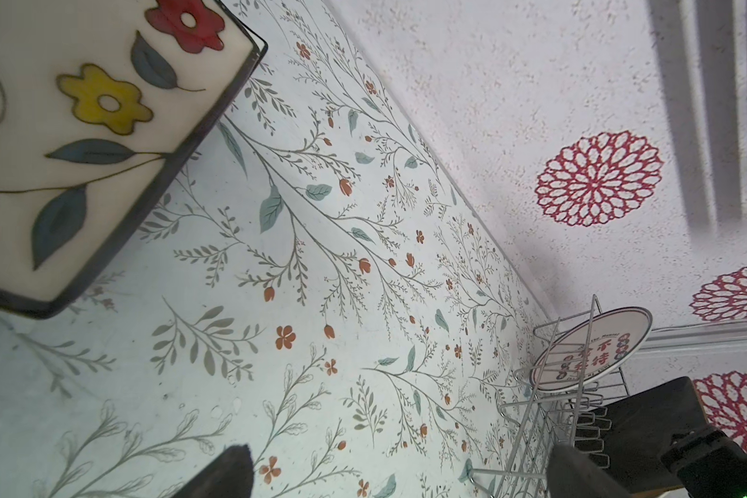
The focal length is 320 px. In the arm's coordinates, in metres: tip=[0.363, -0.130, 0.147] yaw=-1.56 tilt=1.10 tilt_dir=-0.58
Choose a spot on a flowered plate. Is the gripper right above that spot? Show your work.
Flowered plate: at (105, 82)
Spot straight below the gripper: (209, 441)
Offset right in the image ≈ -0.089 m
Offset up in the image ≈ 0.162 m
Image right, in the arm's axes = (cos(yaw), sin(yaw)) = (cos(-1.56), sin(-1.56)) = (0.011, -1.000)
Image up, in the arm's axes = (-sin(yaw), cos(yaw)) = (1.000, 0.011)
Move = offset right × image right + offset up × image up = -0.089 × (0.011, -1.000) + 0.162 × (1.000, 0.011) = (0.161, 0.091) m
New position = tip + move = (0.363, -0.130) + (0.161, 0.091) = (0.524, -0.039) m
Distance to move = √(0.161² + 0.091²) = 0.185 m
Lined up (within 0.02 m)? 0.185 ≥ 0.02, so no
